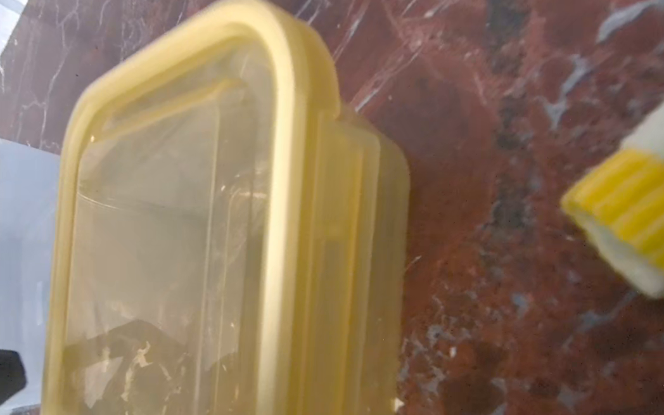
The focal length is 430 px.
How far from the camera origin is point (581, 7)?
12.8 cm

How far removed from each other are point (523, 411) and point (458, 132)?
76 millimetres

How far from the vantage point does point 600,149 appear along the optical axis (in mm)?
119

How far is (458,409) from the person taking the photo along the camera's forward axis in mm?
123

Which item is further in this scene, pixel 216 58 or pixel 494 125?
pixel 494 125

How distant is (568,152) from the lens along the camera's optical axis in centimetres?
12.3

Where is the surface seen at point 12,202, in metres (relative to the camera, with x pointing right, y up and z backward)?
(-0.200, 0.004, -0.243)

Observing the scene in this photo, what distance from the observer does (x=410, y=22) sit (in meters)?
0.16

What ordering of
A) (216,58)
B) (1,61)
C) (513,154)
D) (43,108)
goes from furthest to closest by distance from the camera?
(1,61) → (43,108) → (513,154) → (216,58)

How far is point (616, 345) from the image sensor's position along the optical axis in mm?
108

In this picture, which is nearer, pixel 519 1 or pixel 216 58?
pixel 216 58

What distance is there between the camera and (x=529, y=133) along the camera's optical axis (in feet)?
0.42

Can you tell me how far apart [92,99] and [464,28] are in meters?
0.12

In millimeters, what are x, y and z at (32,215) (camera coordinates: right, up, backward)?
(-195, -4, -254)

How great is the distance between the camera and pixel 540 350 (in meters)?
0.12

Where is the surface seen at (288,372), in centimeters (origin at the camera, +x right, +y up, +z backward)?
(-0.8, -2.9, -7.5)

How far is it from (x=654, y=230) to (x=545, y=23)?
2.44 inches

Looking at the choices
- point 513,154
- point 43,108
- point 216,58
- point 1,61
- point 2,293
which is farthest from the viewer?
point 1,61

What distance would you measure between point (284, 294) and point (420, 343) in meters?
0.07

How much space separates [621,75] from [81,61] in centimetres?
35.1

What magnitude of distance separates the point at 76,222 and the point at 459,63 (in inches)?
5.28

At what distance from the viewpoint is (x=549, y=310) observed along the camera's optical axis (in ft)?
0.38

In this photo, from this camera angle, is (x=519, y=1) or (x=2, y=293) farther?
(x=2, y=293)
